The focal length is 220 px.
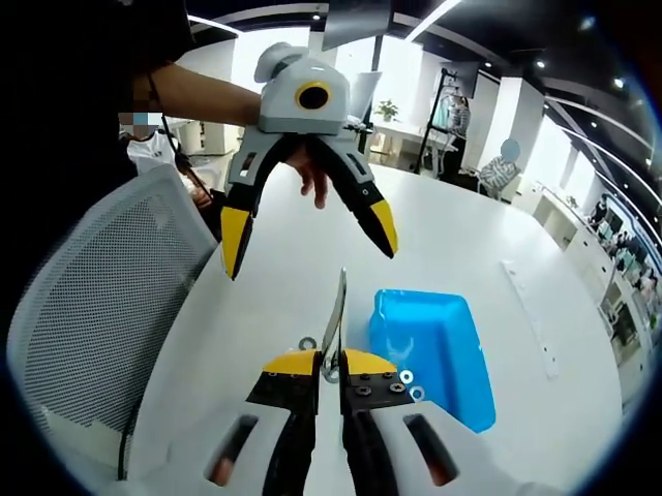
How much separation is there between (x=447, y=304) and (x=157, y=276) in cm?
37.9

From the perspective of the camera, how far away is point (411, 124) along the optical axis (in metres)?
2.839

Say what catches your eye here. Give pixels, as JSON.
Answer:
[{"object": "tweezers", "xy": [333, 315]}]

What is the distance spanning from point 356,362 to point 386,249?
111mm

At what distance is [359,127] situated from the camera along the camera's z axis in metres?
0.729

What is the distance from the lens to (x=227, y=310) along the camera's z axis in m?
0.240

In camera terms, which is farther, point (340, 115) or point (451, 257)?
point (451, 257)

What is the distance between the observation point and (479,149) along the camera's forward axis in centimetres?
308.9

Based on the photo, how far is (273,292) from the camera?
273mm

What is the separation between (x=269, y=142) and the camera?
6.35 inches

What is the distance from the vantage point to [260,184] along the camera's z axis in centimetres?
15.6

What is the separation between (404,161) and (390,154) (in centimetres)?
37.0

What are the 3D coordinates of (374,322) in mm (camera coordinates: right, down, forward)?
(46, 76, 224)

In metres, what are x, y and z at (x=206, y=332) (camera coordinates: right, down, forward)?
(-0.147, 0.093, 0.213)

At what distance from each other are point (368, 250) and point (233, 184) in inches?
10.28

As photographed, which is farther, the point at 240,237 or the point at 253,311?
the point at 253,311

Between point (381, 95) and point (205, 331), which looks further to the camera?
point (381, 95)

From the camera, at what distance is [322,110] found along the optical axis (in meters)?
0.152
